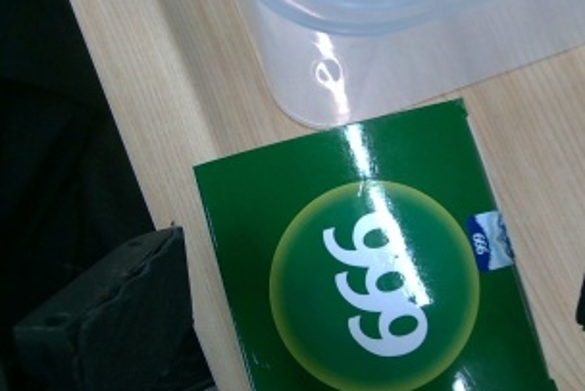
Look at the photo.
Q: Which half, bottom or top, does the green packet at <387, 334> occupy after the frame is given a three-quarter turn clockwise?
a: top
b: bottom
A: a: top
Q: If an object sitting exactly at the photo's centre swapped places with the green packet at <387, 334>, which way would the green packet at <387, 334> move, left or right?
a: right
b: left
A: b: left
